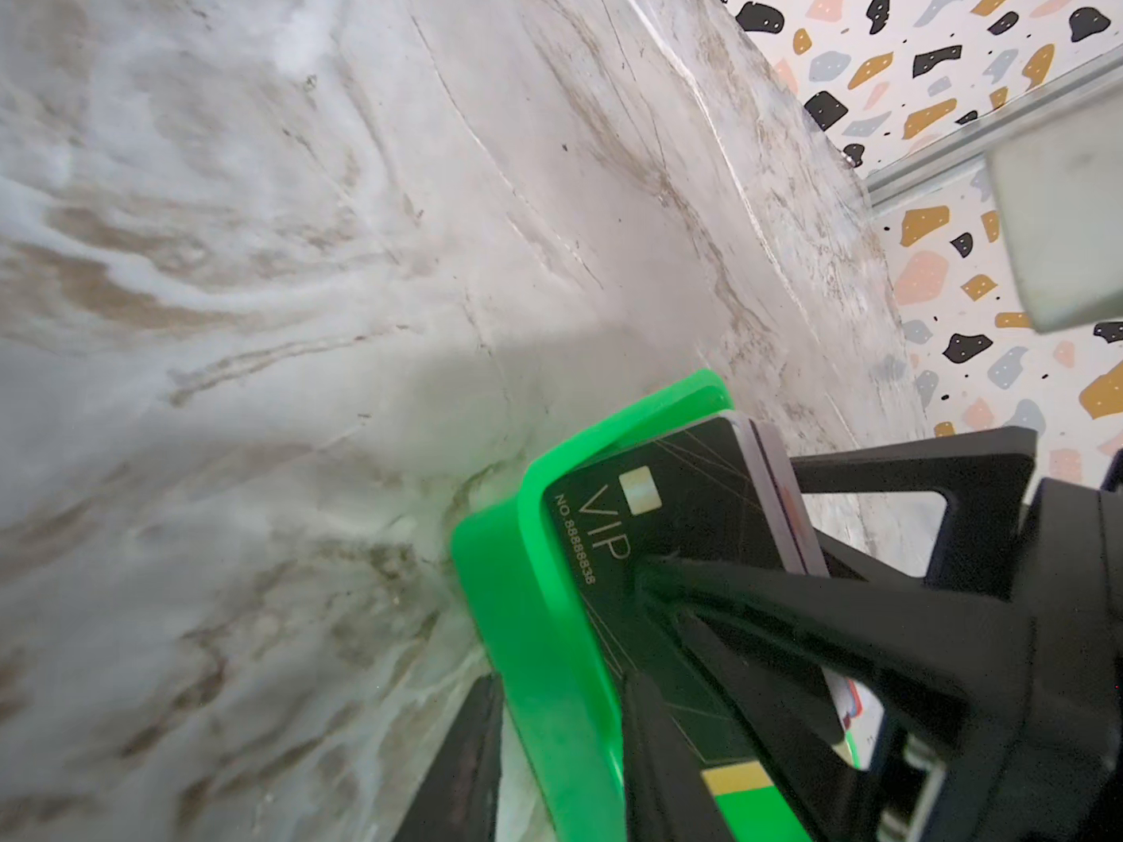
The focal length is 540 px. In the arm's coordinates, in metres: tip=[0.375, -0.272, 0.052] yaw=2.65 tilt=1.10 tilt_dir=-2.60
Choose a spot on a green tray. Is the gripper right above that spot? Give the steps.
Green tray: at (515, 574)
Going straight down, the gripper lands at: (442, 692)
Offset right in the image ~ 0.002 m
Offset up in the image ~ 0.022 m
Image right, in the arm's axes = (cos(yaw), sin(yaw)) = (cos(2.65), sin(2.65)) = (-0.882, 0.472)
Image up, in the arm's axes = (-sin(yaw), cos(yaw)) = (-0.472, -0.882)
Move = offset right * image right + offset up * image up = 0.002 * (-0.882, 0.472) + 0.022 * (-0.472, -0.882) = (-0.012, -0.018) m
Target = tip + move = (0.375, -0.272) + (-0.012, -0.018) = (0.363, -0.290) m
Distance to move = sqrt((-0.012)**2 + (-0.018)**2) = 0.022 m
Lined up (within 0.02 m)? 0.022 >= 0.02, so no
